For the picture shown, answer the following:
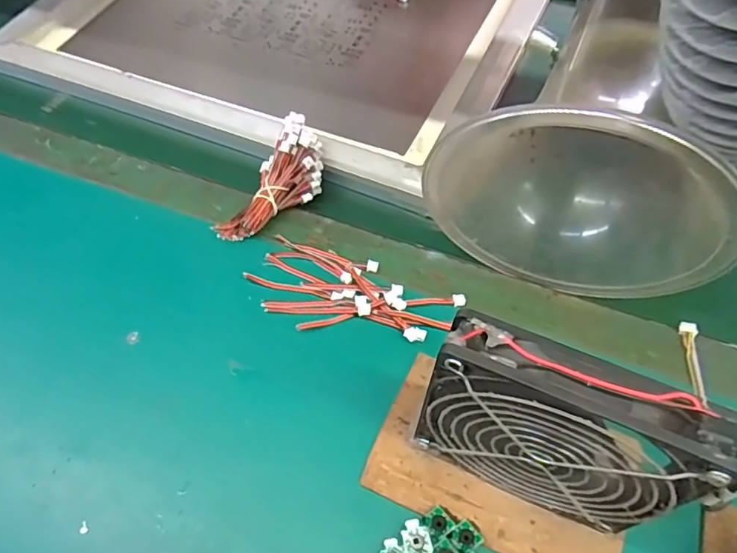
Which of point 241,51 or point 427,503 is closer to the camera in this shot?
point 427,503

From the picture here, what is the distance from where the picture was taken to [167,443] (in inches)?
12.54

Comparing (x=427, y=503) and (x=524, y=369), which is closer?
(x=524, y=369)

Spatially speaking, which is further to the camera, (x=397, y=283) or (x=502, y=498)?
(x=397, y=283)

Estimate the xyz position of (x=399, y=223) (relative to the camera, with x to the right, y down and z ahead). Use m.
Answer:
(0.025, -0.043, 0.453)

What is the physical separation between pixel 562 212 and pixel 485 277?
0.071 m

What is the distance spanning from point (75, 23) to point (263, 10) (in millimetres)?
216

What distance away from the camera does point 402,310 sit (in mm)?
379

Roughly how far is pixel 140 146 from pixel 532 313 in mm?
394

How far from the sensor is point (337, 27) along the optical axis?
1.976 feet

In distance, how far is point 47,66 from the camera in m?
0.536

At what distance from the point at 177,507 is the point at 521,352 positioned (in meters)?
0.217

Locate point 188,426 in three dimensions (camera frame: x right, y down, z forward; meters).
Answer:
(-0.116, 0.097, 0.326)

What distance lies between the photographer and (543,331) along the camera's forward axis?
1.243 ft

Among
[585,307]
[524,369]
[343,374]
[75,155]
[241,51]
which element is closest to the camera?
[524,369]

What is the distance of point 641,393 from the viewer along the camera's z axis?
0.216 metres

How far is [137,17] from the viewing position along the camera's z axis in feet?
2.059

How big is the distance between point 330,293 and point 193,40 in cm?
38.1

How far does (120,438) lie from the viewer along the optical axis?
31.9 cm

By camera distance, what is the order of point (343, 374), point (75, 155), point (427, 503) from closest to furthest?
point (427, 503) < point (343, 374) < point (75, 155)

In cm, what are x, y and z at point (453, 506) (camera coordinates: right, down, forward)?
(4.9, 13.4, 30.2)

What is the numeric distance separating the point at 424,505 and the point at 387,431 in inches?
1.93

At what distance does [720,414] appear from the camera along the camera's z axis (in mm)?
213
